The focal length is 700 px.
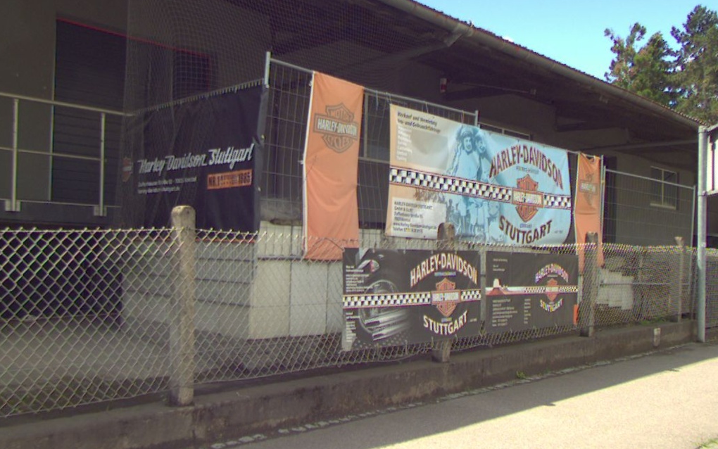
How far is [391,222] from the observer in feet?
25.4

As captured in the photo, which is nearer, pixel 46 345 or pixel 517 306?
pixel 46 345

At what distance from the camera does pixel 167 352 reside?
689 centimetres

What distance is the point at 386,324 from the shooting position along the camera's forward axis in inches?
230

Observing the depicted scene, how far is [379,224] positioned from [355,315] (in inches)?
88.8

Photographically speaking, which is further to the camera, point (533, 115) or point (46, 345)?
point (533, 115)

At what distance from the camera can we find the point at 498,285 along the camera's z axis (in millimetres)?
7178

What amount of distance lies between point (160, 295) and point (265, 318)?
1741 mm

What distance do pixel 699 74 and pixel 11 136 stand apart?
6633cm

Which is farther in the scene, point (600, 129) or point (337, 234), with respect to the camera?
point (600, 129)

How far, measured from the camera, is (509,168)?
9.34 meters

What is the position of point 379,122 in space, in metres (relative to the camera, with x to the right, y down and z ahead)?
(0.21, -1.08, 7.85)

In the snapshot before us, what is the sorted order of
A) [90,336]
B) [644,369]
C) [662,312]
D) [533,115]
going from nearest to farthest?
[90,336] < [644,369] < [662,312] < [533,115]

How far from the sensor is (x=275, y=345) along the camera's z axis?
6.45 m

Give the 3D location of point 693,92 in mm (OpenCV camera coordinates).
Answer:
(29424, -11216, 65573)

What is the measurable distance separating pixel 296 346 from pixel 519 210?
13.6 ft

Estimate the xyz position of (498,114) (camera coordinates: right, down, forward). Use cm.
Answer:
(323, -248, 1686)

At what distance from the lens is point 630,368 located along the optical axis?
836cm

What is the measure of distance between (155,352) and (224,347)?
0.81 m

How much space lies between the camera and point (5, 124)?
8.56 metres

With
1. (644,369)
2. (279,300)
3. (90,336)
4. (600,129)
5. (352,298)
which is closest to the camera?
(352,298)

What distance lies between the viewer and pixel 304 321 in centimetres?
673

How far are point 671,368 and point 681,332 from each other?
257 centimetres
